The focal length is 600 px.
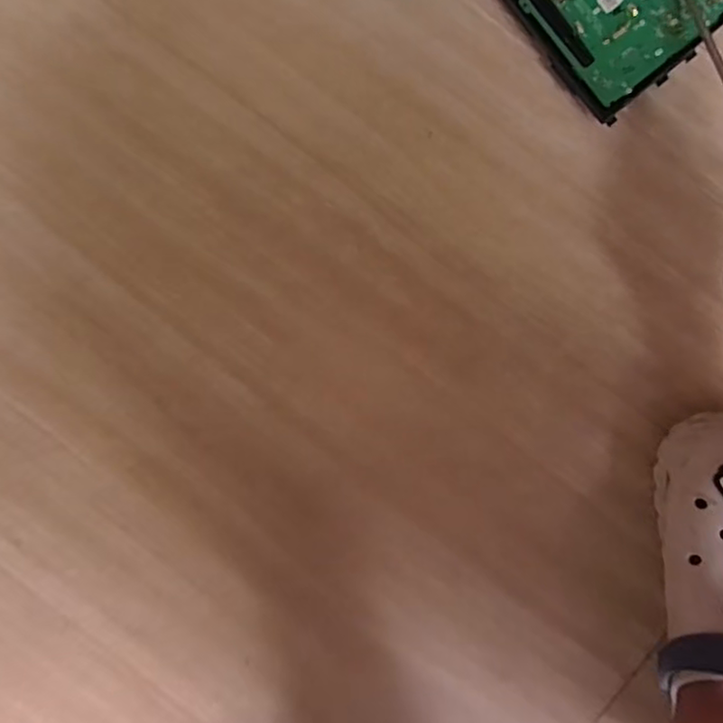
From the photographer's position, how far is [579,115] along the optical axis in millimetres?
425

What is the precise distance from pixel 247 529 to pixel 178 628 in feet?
0.320

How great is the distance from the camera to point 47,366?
48.8cm

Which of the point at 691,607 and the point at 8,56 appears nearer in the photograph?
the point at 691,607

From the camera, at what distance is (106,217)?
469 millimetres

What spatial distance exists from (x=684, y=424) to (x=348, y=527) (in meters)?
0.263

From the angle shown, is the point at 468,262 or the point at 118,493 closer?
the point at 468,262

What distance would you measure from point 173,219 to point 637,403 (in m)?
0.377

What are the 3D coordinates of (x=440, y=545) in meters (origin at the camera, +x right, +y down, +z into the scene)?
(0.062, 0.138, 0.483)

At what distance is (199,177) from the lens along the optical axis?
1.498 ft

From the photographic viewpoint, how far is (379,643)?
0.504m

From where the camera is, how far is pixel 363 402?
477 millimetres

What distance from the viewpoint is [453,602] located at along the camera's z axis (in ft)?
1.592

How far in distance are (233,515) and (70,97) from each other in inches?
13.78

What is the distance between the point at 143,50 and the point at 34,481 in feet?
1.149

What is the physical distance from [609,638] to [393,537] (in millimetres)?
181

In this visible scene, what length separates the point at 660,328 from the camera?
43.8 centimetres

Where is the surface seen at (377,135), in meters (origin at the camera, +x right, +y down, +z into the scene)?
(0.013, -0.173, 0.440)

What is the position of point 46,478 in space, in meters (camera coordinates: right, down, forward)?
(-0.248, 0.089, 0.506)

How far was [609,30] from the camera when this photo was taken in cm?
39.6

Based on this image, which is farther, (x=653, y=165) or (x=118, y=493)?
(x=118, y=493)
